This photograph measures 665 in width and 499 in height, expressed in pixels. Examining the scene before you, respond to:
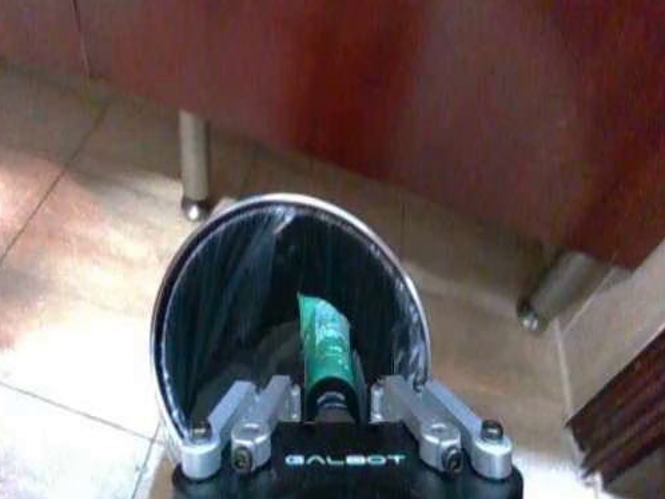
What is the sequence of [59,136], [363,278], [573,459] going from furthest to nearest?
[59,136], [573,459], [363,278]

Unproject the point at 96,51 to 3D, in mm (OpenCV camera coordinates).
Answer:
(-307, -193, 545)

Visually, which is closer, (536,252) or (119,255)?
(119,255)

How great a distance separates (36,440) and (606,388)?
29.63 inches

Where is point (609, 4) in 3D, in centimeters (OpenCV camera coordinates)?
(26.8, -17.9, 43.3)

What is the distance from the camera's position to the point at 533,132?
51.9cm

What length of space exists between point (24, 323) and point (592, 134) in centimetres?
76.2

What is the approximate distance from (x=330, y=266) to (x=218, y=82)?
24.0cm

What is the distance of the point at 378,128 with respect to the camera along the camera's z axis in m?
0.547

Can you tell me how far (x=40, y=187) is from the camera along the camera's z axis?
718 millimetres

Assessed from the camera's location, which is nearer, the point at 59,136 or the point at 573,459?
the point at 573,459

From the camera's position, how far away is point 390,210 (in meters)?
0.855

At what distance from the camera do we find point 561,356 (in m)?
0.752

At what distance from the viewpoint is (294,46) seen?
0.503 metres

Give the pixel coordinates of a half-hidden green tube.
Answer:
[326,346]

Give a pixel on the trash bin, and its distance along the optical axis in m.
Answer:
(198, 306), 0.419 m

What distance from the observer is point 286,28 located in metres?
0.492

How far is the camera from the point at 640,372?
1.883ft

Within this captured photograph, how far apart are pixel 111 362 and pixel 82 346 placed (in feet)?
0.154
